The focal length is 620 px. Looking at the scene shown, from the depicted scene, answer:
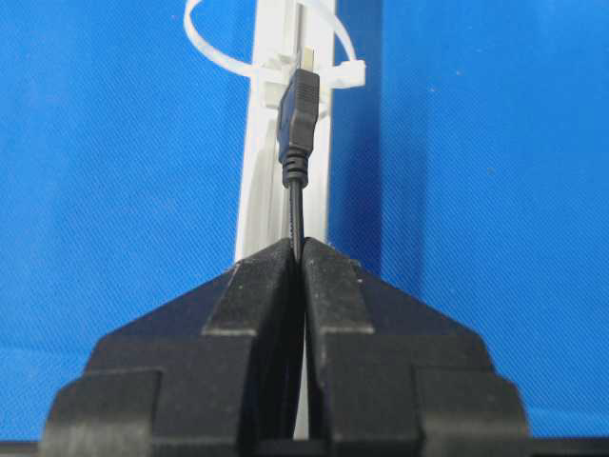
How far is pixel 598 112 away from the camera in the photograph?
0.256m

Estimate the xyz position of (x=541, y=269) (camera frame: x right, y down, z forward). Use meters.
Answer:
(0.090, 0.012, 0.231)

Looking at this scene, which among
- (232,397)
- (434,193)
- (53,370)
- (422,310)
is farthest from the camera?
(434,193)

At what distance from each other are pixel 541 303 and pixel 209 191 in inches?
5.11

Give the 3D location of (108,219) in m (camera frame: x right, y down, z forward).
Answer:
(-0.071, -0.007, 0.228)

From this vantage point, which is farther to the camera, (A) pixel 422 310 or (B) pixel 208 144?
(B) pixel 208 144

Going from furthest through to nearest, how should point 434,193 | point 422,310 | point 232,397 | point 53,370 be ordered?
point 434,193, point 53,370, point 422,310, point 232,397

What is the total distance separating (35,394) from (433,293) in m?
0.142

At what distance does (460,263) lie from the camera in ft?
0.755

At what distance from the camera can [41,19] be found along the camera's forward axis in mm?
257

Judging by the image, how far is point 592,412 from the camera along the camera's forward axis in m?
0.214

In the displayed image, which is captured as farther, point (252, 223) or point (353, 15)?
point (353, 15)

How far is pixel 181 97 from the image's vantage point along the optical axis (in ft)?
0.812

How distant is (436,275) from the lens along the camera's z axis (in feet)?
0.748

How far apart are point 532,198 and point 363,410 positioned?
19.7cm

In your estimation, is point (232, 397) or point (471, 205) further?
point (471, 205)

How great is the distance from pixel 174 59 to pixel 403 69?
95 mm

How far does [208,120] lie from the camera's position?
245mm

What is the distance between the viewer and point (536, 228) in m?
0.237

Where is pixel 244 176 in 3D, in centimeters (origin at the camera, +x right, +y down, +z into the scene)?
(-2.0, -2.2, 21.9)

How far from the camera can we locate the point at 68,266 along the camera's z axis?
0.221 m

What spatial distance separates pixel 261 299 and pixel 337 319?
0.015m

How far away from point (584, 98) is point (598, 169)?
3.3 cm
